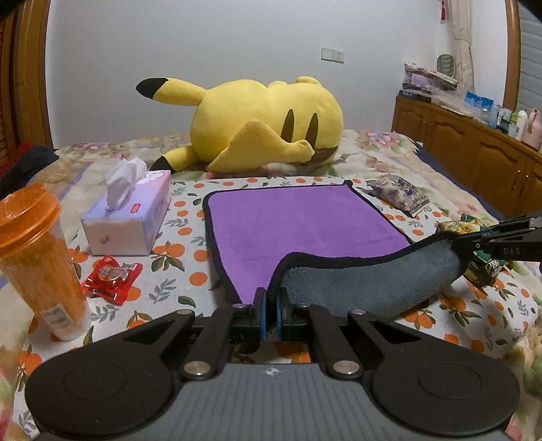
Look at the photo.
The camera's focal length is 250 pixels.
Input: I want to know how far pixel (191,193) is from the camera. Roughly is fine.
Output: Depth: 44 centimeters.
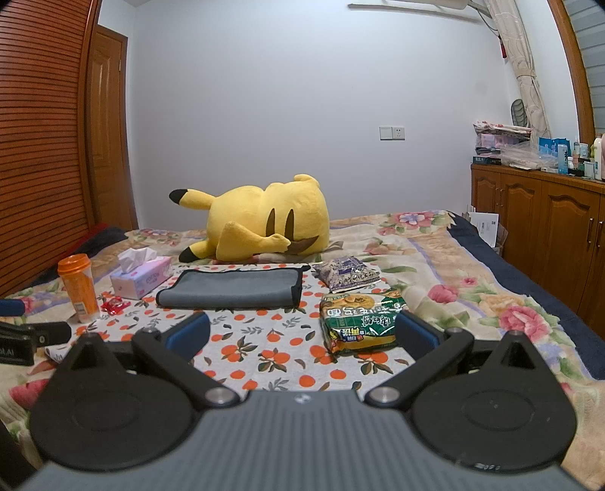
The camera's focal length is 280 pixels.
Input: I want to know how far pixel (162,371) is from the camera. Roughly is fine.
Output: Depth: 6 centimeters.
